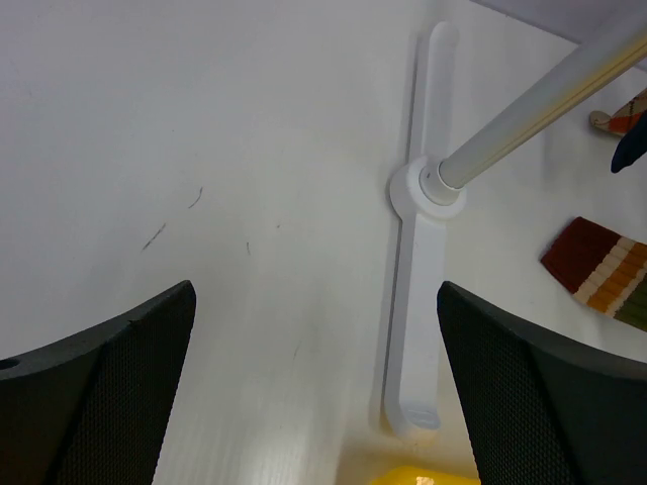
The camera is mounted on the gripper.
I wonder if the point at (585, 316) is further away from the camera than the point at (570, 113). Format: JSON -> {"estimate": false}
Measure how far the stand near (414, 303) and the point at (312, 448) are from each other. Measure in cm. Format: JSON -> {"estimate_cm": 11.7}
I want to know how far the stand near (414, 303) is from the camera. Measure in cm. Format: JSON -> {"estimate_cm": 28.2}
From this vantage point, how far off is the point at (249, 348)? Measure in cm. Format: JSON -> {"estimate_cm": 26.4}
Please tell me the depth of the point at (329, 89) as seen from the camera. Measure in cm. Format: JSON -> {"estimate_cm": 35.6}
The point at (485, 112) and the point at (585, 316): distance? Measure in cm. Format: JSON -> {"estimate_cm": 21.1}
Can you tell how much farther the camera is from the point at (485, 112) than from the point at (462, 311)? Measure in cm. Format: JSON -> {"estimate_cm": 26.6}
